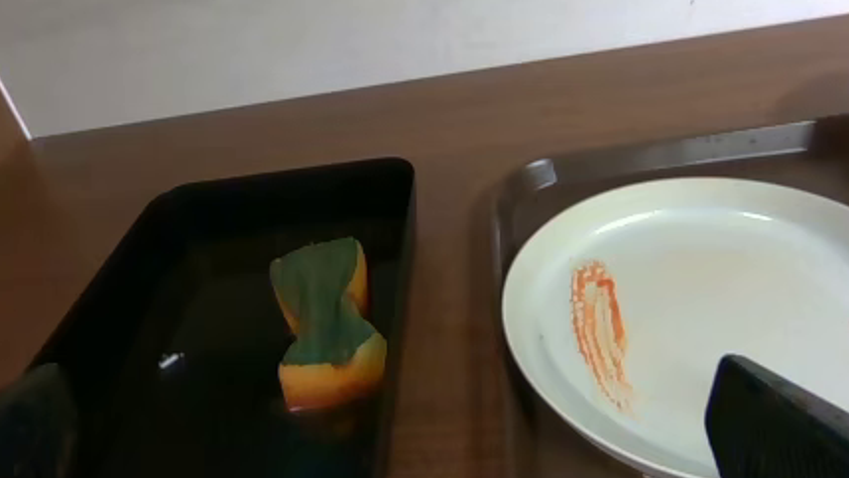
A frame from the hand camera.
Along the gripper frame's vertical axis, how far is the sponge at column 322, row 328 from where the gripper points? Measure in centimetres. 13.6 cm down
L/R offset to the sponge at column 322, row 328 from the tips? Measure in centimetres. 3.5 cm left
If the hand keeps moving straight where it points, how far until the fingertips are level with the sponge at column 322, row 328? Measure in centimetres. 17.6 cm
